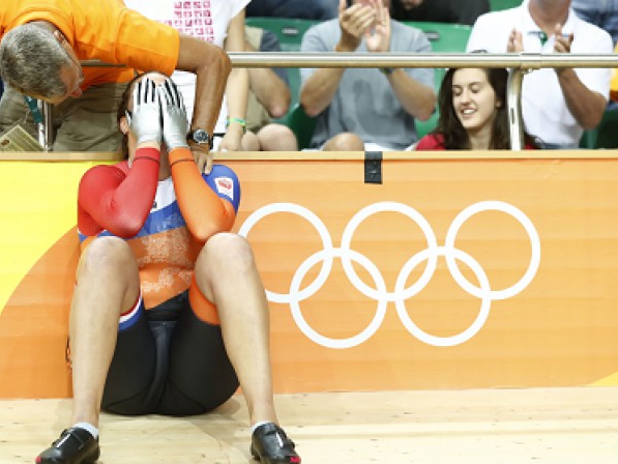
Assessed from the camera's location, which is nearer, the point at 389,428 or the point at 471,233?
the point at 389,428

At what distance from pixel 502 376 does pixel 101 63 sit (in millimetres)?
1921

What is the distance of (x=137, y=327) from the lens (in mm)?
6356

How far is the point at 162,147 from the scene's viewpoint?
6.90 m

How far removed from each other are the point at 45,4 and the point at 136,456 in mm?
1673

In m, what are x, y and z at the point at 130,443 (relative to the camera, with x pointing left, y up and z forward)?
(0.56, -0.66, 6.12)

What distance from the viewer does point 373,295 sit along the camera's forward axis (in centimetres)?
747

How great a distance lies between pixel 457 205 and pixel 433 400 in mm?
841

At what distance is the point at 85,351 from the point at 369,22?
3.53 meters

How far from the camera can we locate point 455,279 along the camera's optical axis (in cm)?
752

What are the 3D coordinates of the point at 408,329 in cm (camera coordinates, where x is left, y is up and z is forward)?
(-38, -37, 746)

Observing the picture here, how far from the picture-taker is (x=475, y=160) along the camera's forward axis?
764cm

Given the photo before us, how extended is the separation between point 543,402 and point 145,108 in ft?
5.82

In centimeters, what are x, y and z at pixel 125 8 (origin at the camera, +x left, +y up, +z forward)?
(65, 79, 692)

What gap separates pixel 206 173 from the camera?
6847mm

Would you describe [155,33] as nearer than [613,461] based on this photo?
No

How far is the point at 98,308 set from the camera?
6.00m

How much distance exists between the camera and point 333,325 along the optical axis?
24.4 ft

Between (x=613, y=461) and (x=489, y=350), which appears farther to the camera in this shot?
(x=489, y=350)

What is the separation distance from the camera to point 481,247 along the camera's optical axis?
7557 millimetres

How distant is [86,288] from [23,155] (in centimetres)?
142
